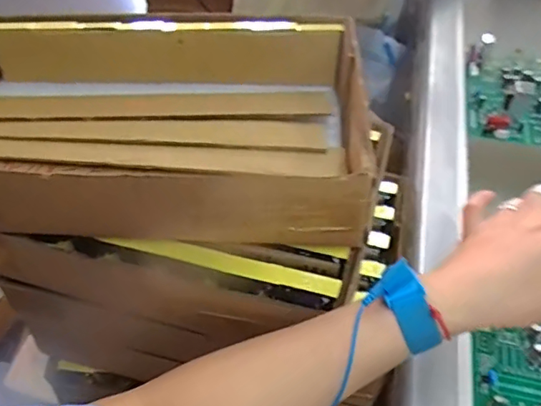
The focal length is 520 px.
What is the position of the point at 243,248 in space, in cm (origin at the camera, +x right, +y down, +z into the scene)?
(-2.2, 3.5, 39.8)

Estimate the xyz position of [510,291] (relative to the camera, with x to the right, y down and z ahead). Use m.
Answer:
(0.139, 0.052, 0.315)

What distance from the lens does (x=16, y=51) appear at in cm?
51.5

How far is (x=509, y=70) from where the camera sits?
2.257 ft

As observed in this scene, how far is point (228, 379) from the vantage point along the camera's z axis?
1.038 ft

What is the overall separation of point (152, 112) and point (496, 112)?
390mm

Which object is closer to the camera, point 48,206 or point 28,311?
point 48,206

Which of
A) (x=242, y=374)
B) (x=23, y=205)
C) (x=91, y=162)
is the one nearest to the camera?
(x=242, y=374)

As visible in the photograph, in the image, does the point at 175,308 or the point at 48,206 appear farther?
the point at 175,308

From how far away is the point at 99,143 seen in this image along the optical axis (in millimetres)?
435

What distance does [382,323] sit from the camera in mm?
311

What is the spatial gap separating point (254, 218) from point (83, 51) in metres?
0.294

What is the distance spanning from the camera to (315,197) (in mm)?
363

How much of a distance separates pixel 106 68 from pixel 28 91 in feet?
0.313

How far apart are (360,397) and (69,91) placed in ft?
1.292

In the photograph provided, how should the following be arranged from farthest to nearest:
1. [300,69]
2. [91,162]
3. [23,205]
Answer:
1. [300,69]
2. [91,162]
3. [23,205]

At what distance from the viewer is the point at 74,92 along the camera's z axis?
0.505 meters

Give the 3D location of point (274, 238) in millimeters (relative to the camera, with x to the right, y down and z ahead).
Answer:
(2, 28, 394)

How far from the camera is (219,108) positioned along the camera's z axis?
0.477 meters

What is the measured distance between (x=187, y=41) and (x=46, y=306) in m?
0.287

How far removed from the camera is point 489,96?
64.6cm

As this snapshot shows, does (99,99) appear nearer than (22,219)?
No

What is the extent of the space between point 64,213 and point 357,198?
209 mm
